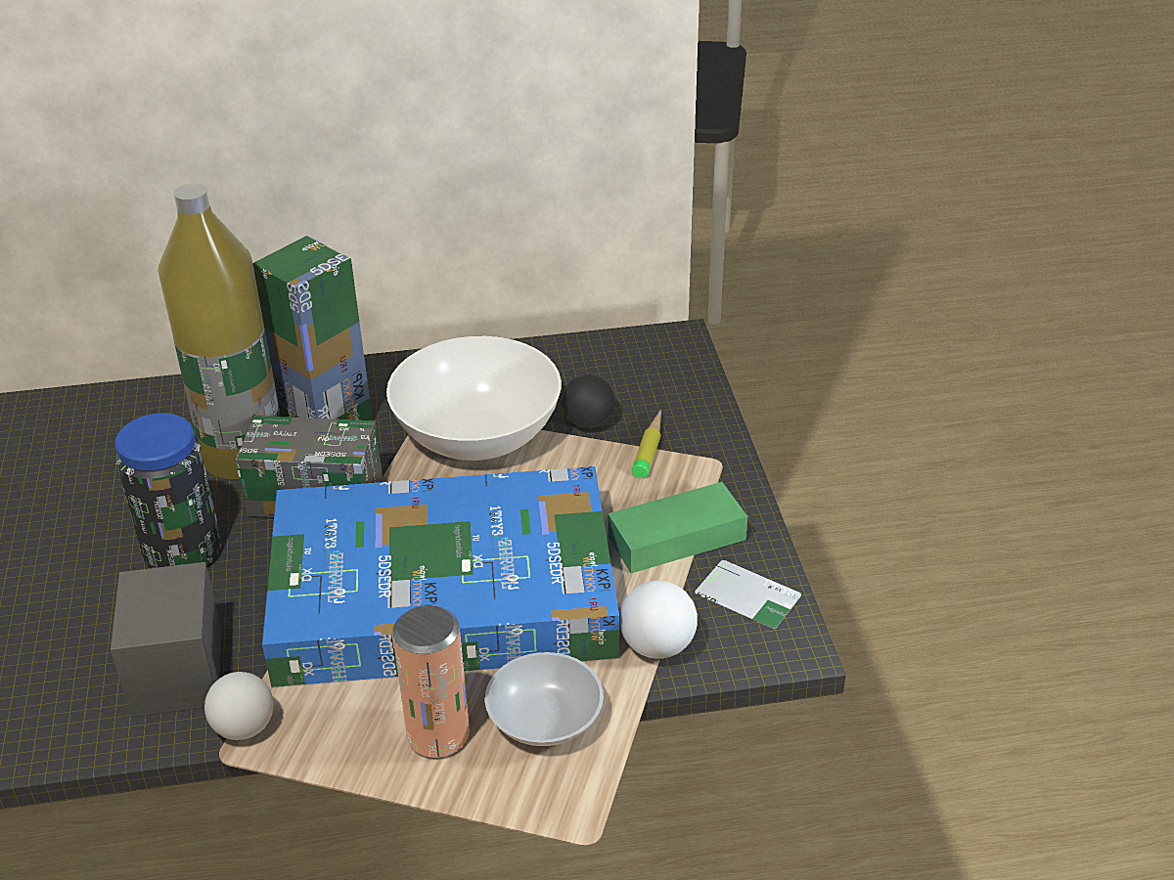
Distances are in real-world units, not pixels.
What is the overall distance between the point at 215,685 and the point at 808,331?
7.014 feet

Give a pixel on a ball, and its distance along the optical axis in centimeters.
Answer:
(658, 619), 129.6 centimeters

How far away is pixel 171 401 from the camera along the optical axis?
1.65 m

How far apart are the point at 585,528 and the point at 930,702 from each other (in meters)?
1.19

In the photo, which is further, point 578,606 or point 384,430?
point 384,430

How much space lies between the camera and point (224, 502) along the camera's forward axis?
4.979 feet

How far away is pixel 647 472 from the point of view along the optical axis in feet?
5.01

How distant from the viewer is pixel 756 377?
3071 mm

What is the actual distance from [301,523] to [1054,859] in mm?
1313

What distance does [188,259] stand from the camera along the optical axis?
1394mm

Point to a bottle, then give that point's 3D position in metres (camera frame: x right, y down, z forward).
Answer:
(216,330), at (-0.352, -0.105, 1.430)

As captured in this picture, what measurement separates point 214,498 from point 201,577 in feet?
0.74

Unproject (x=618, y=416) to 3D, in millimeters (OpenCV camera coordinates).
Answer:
(34, -26, 1618)

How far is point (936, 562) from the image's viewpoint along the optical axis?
264.0 cm

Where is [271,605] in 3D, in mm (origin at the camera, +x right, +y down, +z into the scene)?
(-277, 146, 1321)

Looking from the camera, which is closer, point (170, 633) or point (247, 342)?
point (170, 633)

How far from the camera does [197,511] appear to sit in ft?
4.58

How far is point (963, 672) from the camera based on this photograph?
244.0cm

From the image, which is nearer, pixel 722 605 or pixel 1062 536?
pixel 722 605
